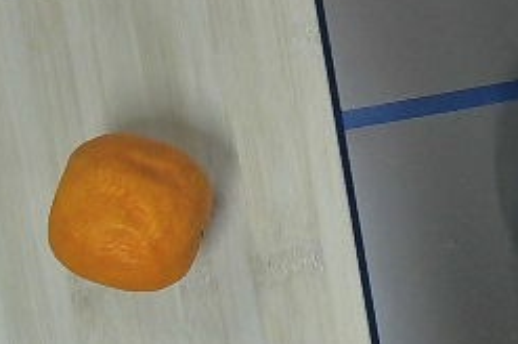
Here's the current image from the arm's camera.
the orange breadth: 7.2 cm
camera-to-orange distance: 44.3 cm
